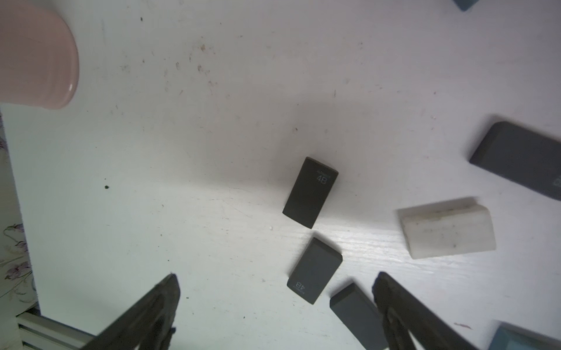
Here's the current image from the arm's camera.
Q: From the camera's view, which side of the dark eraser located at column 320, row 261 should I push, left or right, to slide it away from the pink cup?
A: left
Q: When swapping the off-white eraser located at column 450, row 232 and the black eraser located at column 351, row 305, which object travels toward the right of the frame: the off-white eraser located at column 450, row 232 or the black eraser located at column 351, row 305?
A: the black eraser
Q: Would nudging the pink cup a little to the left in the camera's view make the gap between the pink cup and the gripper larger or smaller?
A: larger
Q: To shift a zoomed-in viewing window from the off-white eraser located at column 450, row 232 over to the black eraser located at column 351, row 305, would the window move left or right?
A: left
